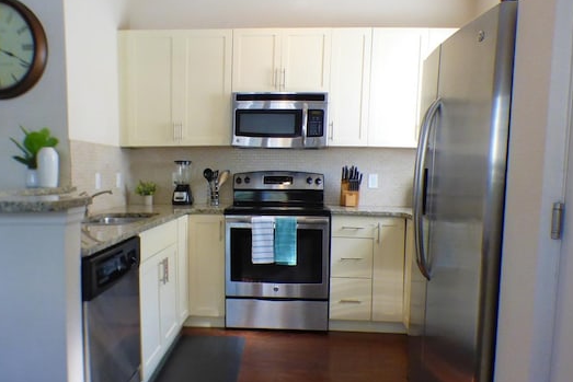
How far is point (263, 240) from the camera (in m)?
2.60
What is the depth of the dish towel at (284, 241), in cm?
258.6
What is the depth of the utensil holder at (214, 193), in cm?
308.6
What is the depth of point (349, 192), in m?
3.01
